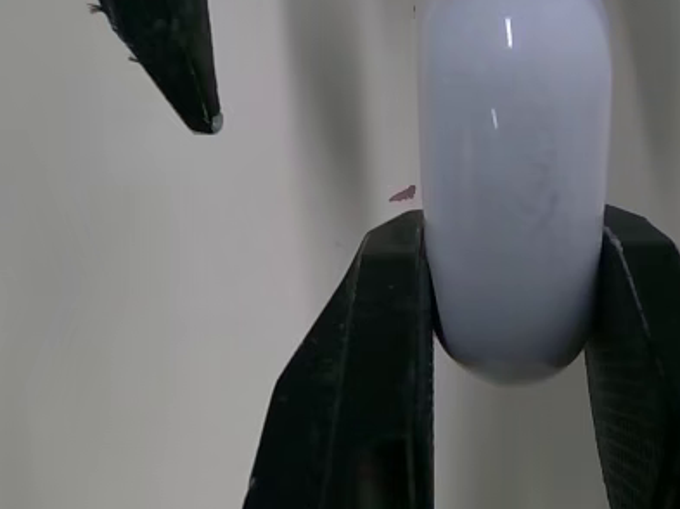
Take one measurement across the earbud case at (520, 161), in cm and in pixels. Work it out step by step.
Actual size ≈ 2.0 cm
Opposite edges: (420, 163), (607, 160)
Size in the image = √((607 - 420)² + (163 - 160)²) = 187 px
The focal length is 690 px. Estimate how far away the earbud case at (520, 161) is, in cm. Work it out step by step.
Depth = focal length × actual size / size in the image = 690 × 2.0 / 187 = 7.4 cm
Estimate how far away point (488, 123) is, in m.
0.068
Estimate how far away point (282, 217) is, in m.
0.158
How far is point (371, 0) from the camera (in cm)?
17.1
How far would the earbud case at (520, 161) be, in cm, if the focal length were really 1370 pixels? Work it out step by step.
Depth = focal length × actual size / size in the image = 1370 × 2.0 / 187 = 14.7 cm
